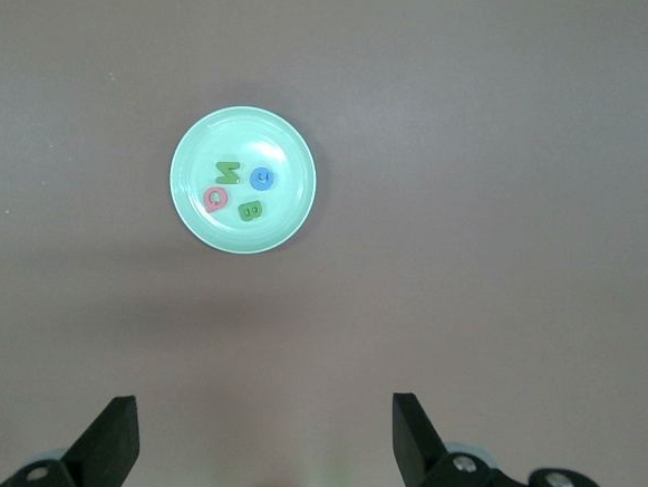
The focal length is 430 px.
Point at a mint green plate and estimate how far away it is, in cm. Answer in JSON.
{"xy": [242, 174], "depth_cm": 60.7}
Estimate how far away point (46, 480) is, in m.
0.100
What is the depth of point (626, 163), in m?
0.607
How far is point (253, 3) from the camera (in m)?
0.574
